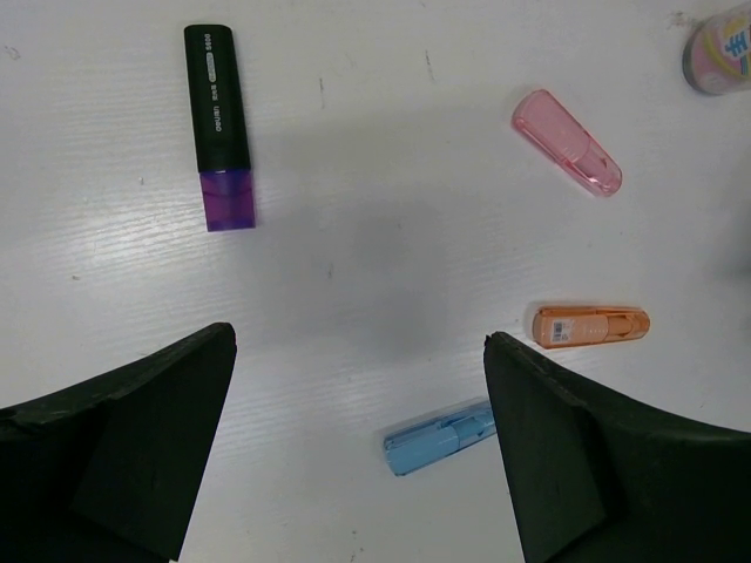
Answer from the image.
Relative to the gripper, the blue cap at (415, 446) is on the right.
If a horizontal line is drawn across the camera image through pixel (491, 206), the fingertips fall below it.
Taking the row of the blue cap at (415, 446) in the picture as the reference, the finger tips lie above it.
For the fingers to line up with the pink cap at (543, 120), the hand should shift 0.105 meters right.
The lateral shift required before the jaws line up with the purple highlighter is 0.076 meters left.
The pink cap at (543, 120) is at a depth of 0.274 meters.
